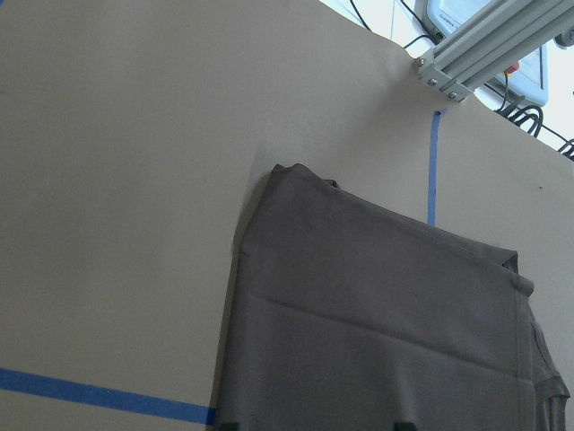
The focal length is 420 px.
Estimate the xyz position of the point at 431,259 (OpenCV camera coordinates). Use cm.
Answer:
(13.9, 4.0, 40.2)

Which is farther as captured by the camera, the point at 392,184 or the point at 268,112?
the point at 392,184

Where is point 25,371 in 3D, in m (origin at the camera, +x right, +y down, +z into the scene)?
(-0.143, 0.084, 0.227)

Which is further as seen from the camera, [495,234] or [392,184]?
[495,234]

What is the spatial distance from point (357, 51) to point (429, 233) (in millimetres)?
205

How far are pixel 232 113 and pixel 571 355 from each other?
44.8 cm

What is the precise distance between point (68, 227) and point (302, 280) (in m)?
0.168

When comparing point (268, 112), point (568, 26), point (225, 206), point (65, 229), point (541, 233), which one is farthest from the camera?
point (541, 233)

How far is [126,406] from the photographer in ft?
0.801

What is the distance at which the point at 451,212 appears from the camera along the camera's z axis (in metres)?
0.437

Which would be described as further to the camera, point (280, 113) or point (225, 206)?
point (280, 113)

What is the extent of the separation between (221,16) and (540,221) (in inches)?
17.15

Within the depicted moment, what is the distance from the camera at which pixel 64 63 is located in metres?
0.290

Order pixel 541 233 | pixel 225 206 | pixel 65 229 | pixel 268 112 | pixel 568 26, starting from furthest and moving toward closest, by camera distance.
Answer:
pixel 541 233
pixel 568 26
pixel 268 112
pixel 225 206
pixel 65 229

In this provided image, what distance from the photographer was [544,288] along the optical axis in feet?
1.555

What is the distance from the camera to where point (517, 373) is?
407mm

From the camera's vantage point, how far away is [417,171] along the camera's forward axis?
43.1 cm

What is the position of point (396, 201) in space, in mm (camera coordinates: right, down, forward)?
(106, -16, 403)

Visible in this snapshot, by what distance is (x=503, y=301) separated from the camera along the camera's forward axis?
0.432 m

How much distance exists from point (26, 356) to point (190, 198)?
138 millimetres

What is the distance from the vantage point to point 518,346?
421 millimetres

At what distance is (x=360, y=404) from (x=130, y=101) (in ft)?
0.932

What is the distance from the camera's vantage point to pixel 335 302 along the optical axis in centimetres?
33.6
